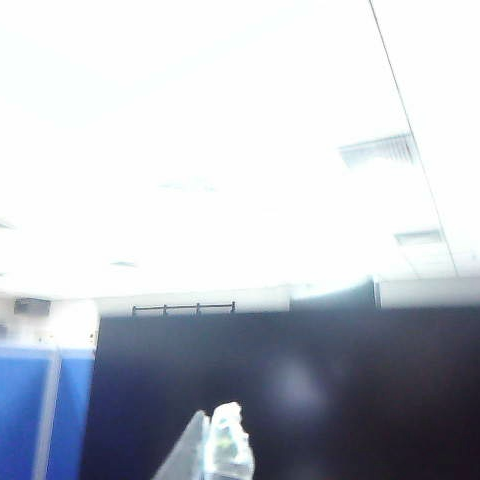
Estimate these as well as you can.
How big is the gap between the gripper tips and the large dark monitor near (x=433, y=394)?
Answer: Around 407 millimetres, I'd say.
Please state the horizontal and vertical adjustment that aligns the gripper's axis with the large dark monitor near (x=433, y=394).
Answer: Shift 179 millimetres to the right and 277 millimetres down.
